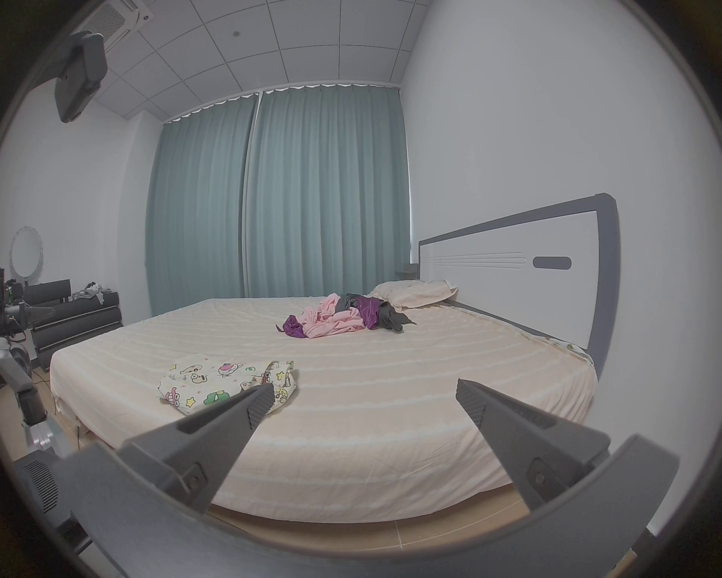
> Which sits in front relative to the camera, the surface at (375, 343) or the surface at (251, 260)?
the surface at (375, 343)
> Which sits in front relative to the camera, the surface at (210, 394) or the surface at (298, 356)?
the surface at (210, 394)
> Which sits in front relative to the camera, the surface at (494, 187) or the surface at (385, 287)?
the surface at (494, 187)
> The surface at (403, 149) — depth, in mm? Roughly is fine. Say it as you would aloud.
one thousand eight hundred forty-two millimetres
